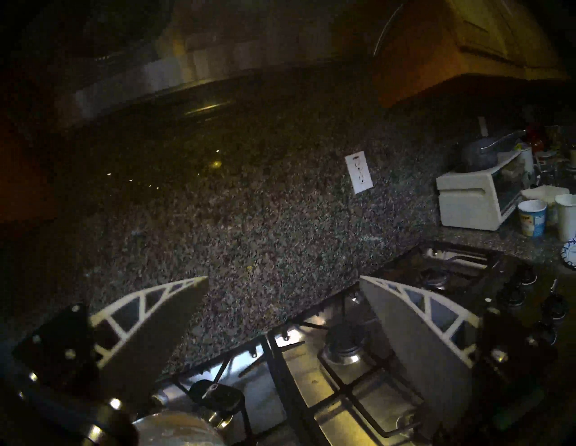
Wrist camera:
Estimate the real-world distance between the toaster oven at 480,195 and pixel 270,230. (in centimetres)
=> About 64.6 centimetres.
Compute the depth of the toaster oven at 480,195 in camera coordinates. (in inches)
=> 23.0 inches or so.
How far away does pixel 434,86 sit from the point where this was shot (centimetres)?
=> I'd say 47.5 centimetres.
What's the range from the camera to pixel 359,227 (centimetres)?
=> The camera is 64.7 centimetres from pixel 359,227.
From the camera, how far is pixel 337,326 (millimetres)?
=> Looks like 456 millimetres.
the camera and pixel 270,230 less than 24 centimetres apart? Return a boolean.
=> False
